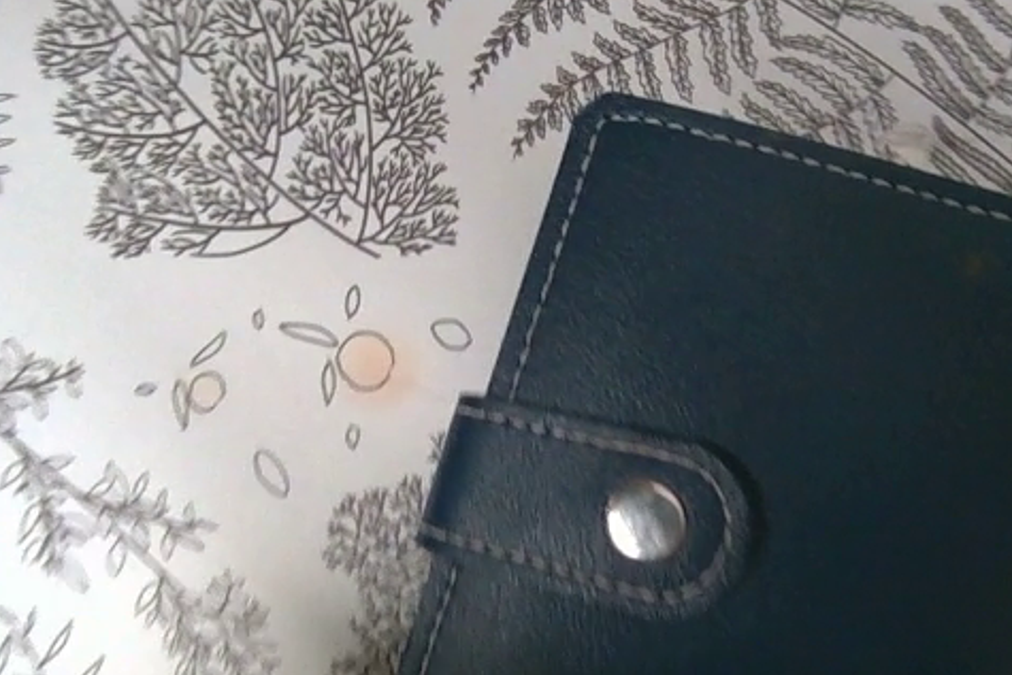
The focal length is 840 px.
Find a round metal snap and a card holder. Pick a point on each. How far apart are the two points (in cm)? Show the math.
Round metal snap: pixel (644, 516), depth ≈ 10.3 cm
Card holder: pixel (753, 478), depth ≈ 10.3 cm
Offset across the image ≈ 1.4 cm
Depth offset = 10.3 − 10.3 = 0.0 cm
Straight-line distance = √(offset across the image² + depth offset²) = √(1.4² + 0.0²) = 1.4 cm
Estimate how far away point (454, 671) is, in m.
0.11
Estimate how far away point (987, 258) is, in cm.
10.4
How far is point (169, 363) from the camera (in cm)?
12.9
